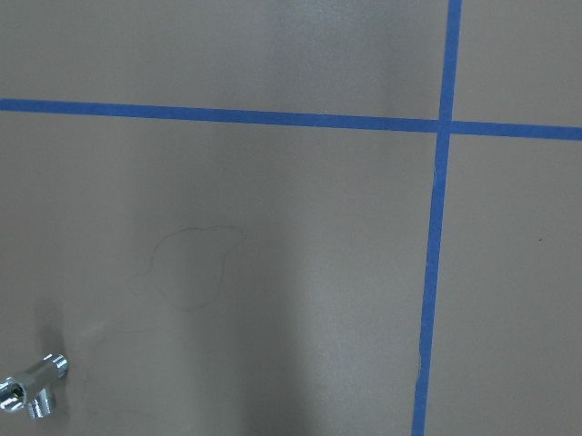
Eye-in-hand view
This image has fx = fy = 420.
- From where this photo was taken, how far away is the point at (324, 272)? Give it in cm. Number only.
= 34.3
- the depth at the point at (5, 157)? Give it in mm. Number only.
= 353
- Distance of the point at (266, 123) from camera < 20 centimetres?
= No.
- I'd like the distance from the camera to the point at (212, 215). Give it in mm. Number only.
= 346
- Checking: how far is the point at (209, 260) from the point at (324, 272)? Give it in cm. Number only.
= 9.5
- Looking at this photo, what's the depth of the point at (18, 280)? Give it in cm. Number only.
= 35.8
